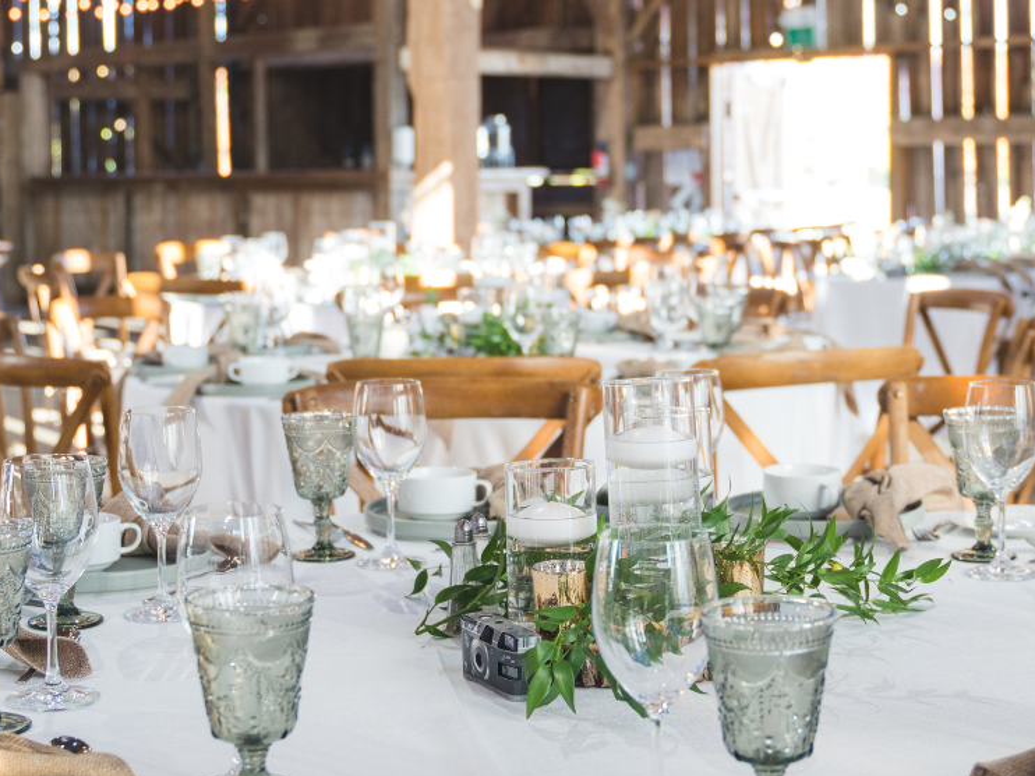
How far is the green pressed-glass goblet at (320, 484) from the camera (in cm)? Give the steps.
Opposite edges: (317, 412), (320, 561)
True span ≈ 18.3 cm
Span in the image = sqrt((320 - 317)^2 + (561 - 412)^2) = 149 px
Focal length ≈ 1890 px
Depth = focal length * true span / span in the image = 1890 * 18.3 / 149 = 232.1 cm
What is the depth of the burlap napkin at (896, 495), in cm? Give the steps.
Opposite edges: (841, 504), (969, 504)
True span ≈ 16.4 cm
Span in the image = 969 - 841 = 128 px
Depth = focal length * true span / span in the image = 1890 * 16.4 / 128 = 242.2 cm
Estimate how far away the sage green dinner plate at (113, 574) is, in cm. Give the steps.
Opposite edges: (78, 581), (157, 573)
True span ≈ 9.0 cm
Span in the image = sqrt((157 - 78)^2 + (581 - 573)^2) = 79 px
Depth = focal length * true span / span in the image = 1890 * 9.0 / 79 = 215.3 cm
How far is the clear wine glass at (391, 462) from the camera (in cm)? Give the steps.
Opposite edges: (388, 378), (394, 569)
True span ≈ 23.4 cm
Span in the image = sqrt((394 - 388)^2 + (569 - 378)^2) = 191 px
Depth = focal length * true span / span in the image = 1890 * 23.4 / 191 = 231.5 cm
